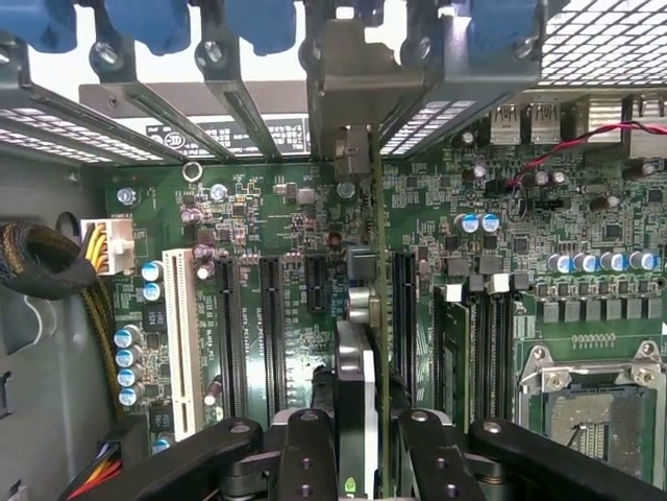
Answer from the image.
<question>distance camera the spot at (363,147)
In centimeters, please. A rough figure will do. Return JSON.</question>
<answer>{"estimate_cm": 12}</answer>
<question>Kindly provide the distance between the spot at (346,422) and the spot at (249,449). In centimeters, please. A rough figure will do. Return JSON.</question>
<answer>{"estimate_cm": 3}</answer>
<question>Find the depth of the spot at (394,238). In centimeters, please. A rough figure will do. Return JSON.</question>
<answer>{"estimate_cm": 19}</answer>
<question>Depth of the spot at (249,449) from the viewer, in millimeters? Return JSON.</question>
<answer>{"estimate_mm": 93}</answer>
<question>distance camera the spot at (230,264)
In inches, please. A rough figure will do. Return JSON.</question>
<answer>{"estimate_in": 7}</answer>
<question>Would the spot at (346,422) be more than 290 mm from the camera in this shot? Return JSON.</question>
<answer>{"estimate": false}</answer>
